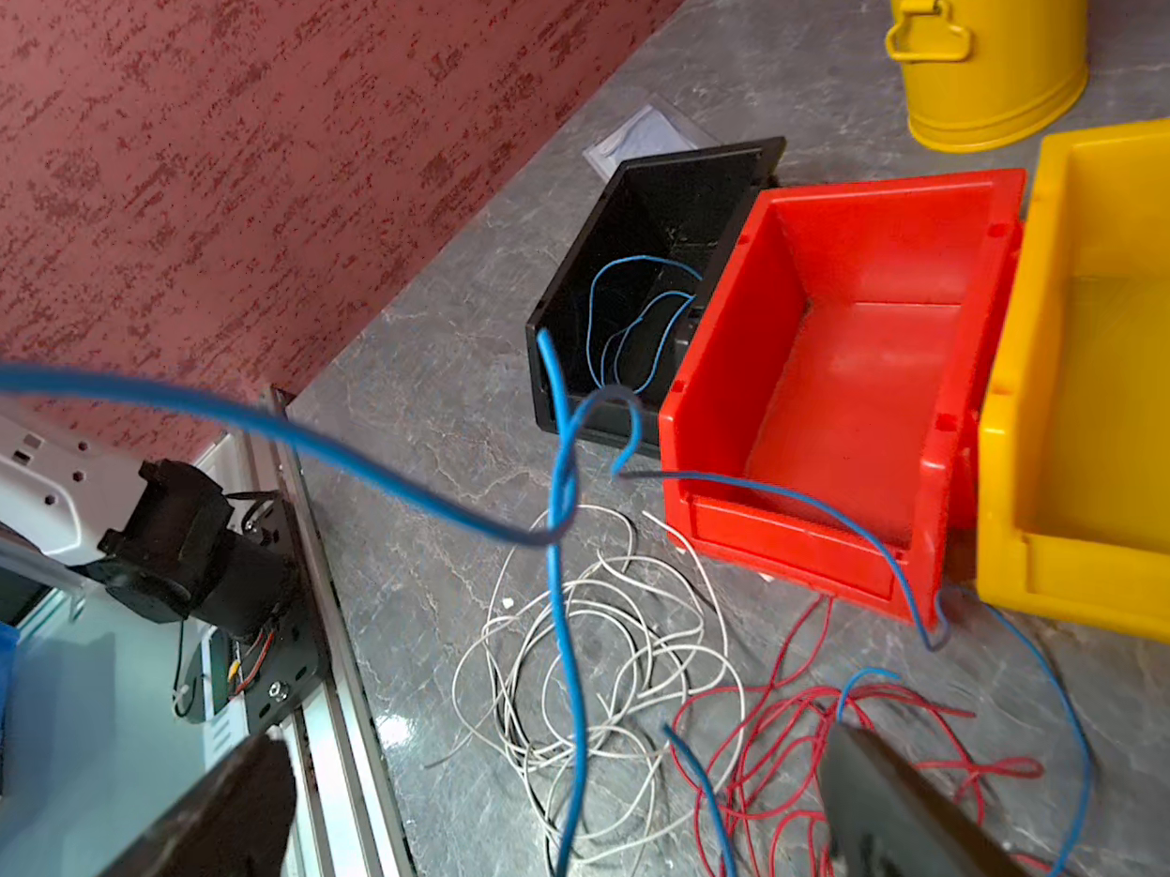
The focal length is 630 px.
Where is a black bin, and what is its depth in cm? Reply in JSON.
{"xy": [675, 201], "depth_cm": 43.9}
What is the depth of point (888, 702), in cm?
26.1
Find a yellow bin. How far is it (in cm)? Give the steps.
Pixel: (987, 9)
Edge pixels: (893, 7), (1086, 3)
Span in pixels = √((1086 − 893)² + (7 − 3)²) = 193 px
True span ≈ 9.8 cm
Distance = focal length × true span / span in pixels = 630 × 9.8 / 193 = 32.0 cm
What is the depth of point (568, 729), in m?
0.330
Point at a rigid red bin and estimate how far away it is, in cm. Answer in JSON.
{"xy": [825, 396], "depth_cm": 34.7}
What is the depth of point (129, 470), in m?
0.405
